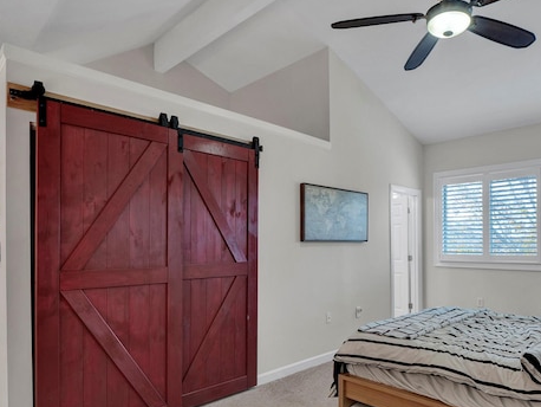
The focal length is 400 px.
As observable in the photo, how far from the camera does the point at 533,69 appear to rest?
3852mm

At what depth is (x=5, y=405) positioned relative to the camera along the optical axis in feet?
8.12

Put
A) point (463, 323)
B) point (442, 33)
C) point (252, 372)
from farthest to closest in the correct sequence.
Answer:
point (252, 372) > point (463, 323) > point (442, 33)

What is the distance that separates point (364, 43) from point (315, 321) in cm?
297

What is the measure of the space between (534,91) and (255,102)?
335 centimetres

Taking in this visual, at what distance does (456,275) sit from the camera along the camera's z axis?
5316mm

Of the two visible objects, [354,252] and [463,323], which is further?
[354,252]

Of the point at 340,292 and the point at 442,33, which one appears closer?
the point at 442,33

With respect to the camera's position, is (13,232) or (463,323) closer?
(13,232)

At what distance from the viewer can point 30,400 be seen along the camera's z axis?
247 centimetres

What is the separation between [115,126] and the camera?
280 centimetres

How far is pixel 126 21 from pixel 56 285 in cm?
237

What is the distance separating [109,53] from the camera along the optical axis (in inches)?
180

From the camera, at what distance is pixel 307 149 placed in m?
4.12

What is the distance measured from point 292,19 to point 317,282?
108 inches

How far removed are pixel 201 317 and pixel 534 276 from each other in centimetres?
402

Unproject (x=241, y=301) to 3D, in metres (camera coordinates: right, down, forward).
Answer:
(-0.24, 0.85, 3.47)

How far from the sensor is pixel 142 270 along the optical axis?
2.86 meters

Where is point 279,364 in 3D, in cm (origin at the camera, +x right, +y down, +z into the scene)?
(9, 153, 374)

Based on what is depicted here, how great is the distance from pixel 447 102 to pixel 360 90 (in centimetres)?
107

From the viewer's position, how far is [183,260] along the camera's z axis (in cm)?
311

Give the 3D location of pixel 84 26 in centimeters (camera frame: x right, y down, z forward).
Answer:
(-146, -140, 343)

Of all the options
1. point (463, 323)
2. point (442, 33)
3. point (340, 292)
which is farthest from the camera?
point (340, 292)
